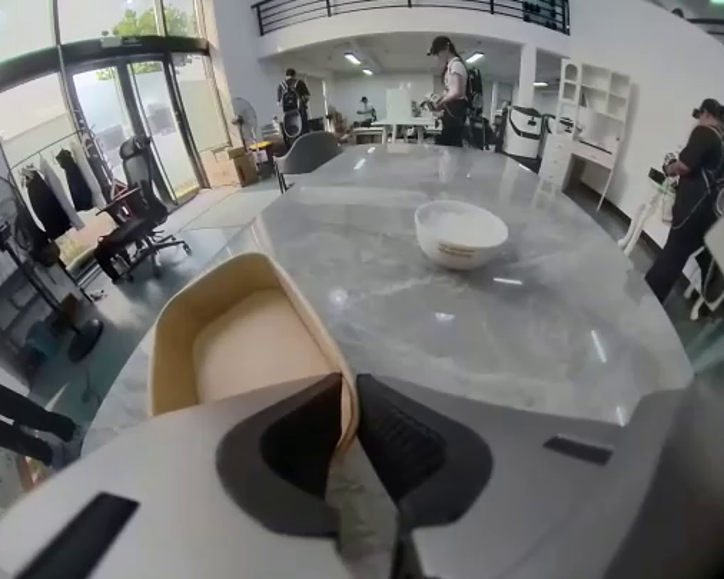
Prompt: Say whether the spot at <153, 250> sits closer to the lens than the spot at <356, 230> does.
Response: no

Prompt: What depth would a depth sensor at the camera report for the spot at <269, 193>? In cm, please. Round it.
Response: 259

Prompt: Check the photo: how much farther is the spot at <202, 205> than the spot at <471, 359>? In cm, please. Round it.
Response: 233

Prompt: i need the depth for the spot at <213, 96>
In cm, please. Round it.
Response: 246

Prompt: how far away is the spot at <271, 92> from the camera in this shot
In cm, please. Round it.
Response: 336

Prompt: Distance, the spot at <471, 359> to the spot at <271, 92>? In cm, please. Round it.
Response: 577

